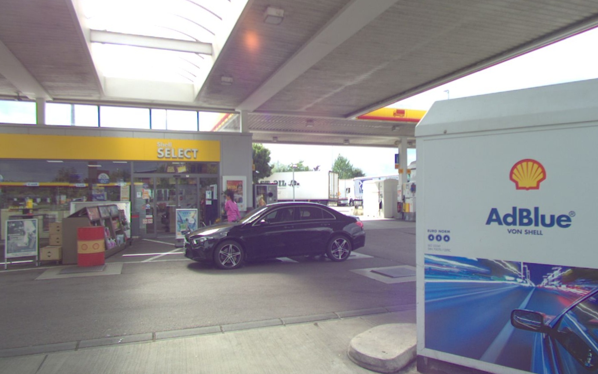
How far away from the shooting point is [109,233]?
12.2m

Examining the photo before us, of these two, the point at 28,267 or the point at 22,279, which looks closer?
the point at 22,279

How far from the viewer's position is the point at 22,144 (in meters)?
14.7

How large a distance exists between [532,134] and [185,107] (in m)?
15.5

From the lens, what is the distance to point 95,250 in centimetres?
995

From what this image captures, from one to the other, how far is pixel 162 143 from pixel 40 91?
417 cm

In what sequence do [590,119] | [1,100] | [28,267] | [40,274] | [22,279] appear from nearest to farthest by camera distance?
1. [590,119]
2. [22,279]
3. [40,274]
4. [28,267]
5. [1,100]

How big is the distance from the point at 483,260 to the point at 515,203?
8.08 metres

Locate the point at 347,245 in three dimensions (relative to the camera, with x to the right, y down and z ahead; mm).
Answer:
(1209, 1407, 10575)

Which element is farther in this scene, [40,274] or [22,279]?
[40,274]

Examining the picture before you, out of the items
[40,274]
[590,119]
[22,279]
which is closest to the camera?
[590,119]

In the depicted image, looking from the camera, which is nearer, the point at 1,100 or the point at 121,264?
the point at 121,264

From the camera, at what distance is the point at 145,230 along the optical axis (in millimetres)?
16308

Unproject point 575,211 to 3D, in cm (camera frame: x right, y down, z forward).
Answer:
(193, 16, 294)

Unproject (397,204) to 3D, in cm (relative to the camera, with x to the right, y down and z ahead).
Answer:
(637, 108, 2736)

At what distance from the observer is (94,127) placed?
15.3 metres

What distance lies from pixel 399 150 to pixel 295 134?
6872 mm

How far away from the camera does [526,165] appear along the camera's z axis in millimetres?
3259

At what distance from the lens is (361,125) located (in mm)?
21823

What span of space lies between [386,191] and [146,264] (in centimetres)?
1906

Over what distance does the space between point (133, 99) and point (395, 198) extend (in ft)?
57.1

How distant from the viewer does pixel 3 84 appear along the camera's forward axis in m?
13.4

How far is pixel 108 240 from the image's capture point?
39.9ft
